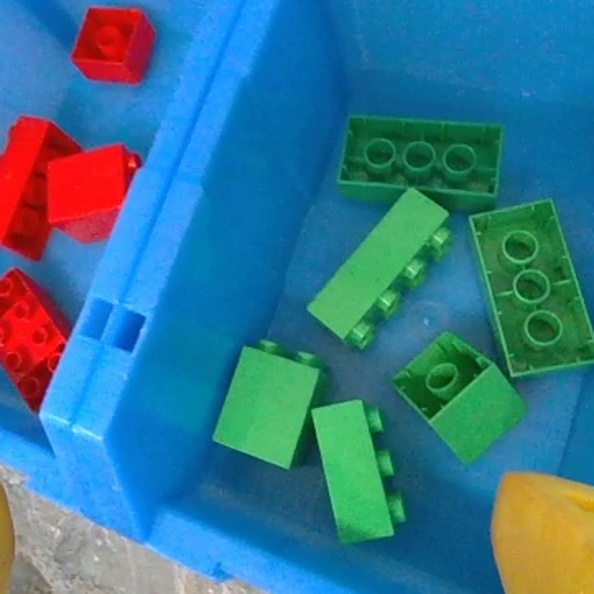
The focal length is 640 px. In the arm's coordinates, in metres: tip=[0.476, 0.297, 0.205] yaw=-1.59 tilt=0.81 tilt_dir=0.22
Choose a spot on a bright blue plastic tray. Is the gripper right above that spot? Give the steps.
Bright blue plastic tray: pixel (584, 10)
Going straight down, the gripper lands at: (355, 498)
Error right in the picture: about 0.097 m
Error up in the picture: about 0.163 m
Picture right, in the arm's axes = (cos(yaw), sin(yaw)) = (cos(-1.59), sin(-1.59)) = (-0.019, -1.000)
Picture up, in the arm's axes = (-sin(yaw), cos(yaw)) = (1.000, -0.019)
Move = error right * picture right + error up * picture up = 0.097 * (-0.019, -1.000) + 0.163 * (1.000, -0.019) = (0.161, -0.100) m
Goal = tip + move = (0.476, 0.297) + (0.161, -0.100) = (0.637, 0.197) m
Length of the move = sqrt(0.161^2 + (-0.100)^2) = 0.190 m
Lined up (within 0.02 m)? 0.190 >= 0.02, so no
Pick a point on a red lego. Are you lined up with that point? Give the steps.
Red lego: pixel (117, 35)
Going straight down, the gripper lands at: (355, 498)
Error right in the picture: about -0.103 m
Error up in the picture: about 0.220 m
Picture right, in the arm's axes = (cos(yaw), sin(yaw)) = (cos(-1.59), sin(-1.59)) = (-0.019, -1.000)
Picture up, in the arm's axes = (-sin(yaw), cos(yaw)) = (1.000, -0.019)
Move = error right * picture right + error up * picture up = -0.103 * (-0.019, -1.000) + 0.220 * (1.000, -0.019) = (0.222, 0.099) m
Goal = tip + move = (0.476, 0.297) + (0.222, 0.099) = (0.698, 0.396) m
Length of the move = sqrt(0.222^2 + 0.099^2) = 0.243 m
Lined up (within 0.02 m)? 0.243 >= 0.02, so no
